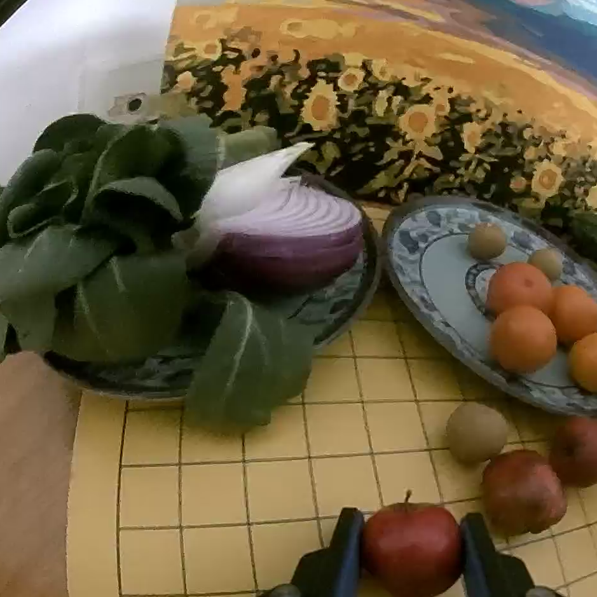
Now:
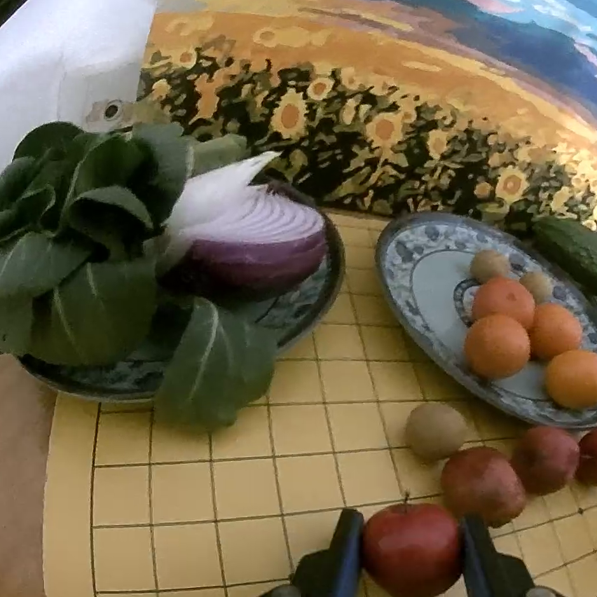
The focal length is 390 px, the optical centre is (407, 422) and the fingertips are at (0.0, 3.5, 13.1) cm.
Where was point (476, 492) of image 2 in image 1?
[518, 497]
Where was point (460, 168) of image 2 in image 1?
[495, 162]
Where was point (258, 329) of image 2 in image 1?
[294, 325]
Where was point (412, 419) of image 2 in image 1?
[452, 420]
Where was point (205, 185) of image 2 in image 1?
[236, 177]
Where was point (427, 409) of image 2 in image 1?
[467, 410]
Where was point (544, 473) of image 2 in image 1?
[578, 468]
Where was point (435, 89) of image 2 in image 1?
[469, 81]
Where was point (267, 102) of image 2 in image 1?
[297, 94]
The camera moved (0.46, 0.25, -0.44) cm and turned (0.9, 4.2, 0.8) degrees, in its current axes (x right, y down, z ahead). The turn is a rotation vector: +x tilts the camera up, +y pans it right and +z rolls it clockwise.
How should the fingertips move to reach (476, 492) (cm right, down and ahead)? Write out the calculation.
Match in image 1: (518, 497)
Lens distortion: too large to triangulate
Depth by eye ~ 13.4 cm
Right of the camera = (x - centre x) * depth / focal length = (476 - 407) * 13.4 / 390 = 2.4 cm
Down from the camera = (y - centre y) * depth / focal length = (492 - 422) * 13.4 / 390 = 2.4 cm
From the fingertips = (right, down, depth) - fingertips = (2.4, 2.4, 13.4) - (0.0, 3.5, 13.1) = (2.4, -1.1, 0.3) cm
Is that point where the fingertips would close? maybe
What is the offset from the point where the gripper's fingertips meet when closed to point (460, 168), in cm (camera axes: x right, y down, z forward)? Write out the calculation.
Match in image 1: (495, 162)
Lens distortion: too large to triangulate
Depth by eye ~ 23.7 cm
Right of the camera ~ 3.9 cm
Down from the camera ~ -18.3 cm
From the fingertips = (right, down, depth) - fingertips = (3.9, -18.3, 23.7) - (0.0, 3.5, 13.1) = (3.9, -21.8, 10.6) cm
Is that point where the fingertips would close? no
